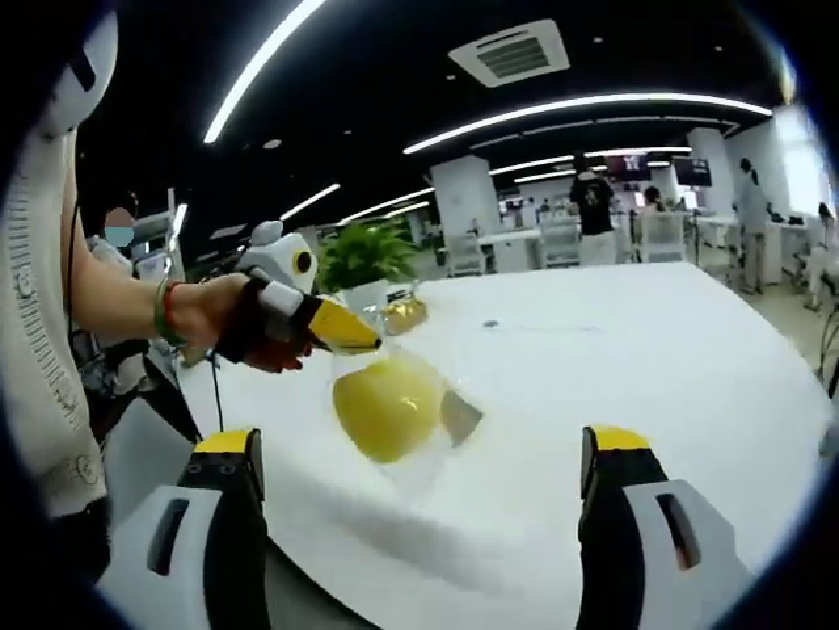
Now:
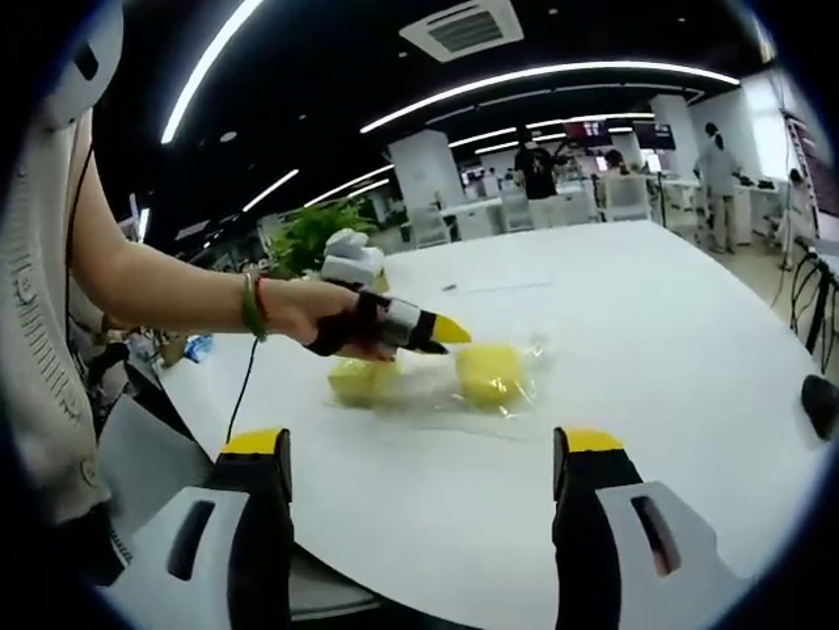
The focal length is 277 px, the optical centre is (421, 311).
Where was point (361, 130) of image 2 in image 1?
[404, 151]
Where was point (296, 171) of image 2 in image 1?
[337, 185]
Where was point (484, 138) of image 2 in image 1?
[525, 167]
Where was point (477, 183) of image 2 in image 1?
[515, 212]
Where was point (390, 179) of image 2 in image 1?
[429, 202]
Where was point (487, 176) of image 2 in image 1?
[525, 206]
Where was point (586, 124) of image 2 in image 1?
[626, 157]
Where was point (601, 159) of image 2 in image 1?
[639, 194]
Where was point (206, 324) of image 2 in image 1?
moved
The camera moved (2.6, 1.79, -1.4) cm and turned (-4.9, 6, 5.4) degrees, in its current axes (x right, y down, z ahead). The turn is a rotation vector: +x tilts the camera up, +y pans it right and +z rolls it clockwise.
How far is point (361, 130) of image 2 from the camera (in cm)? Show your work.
Same point in image 1: (404, 151)
Lens distortion: too large to triangulate
Depth: about 374.5 cm
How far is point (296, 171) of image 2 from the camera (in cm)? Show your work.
Same point in image 1: (337, 185)
Lens distortion: too large to triangulate
Depth: about 437.3 cm
